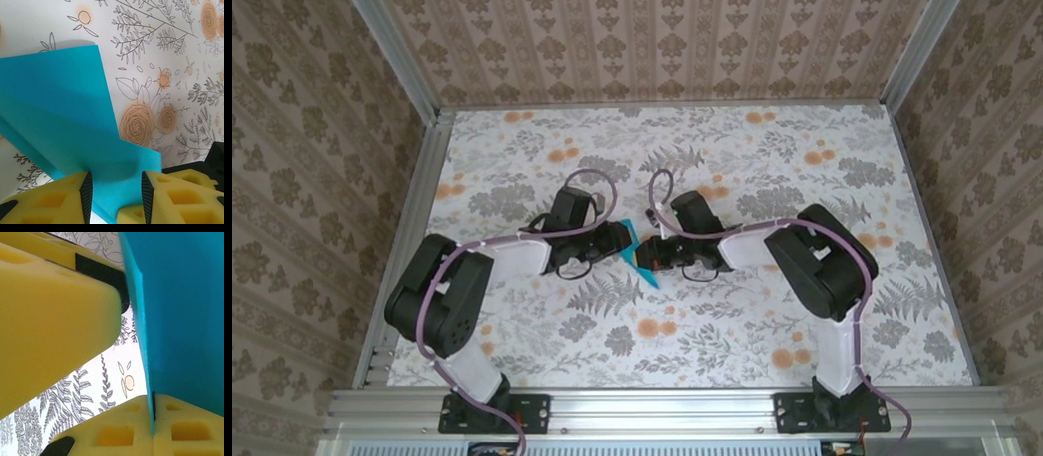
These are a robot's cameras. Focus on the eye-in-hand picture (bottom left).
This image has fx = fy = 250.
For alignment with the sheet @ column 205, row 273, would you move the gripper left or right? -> right
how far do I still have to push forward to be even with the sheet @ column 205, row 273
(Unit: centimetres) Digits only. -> 2.3
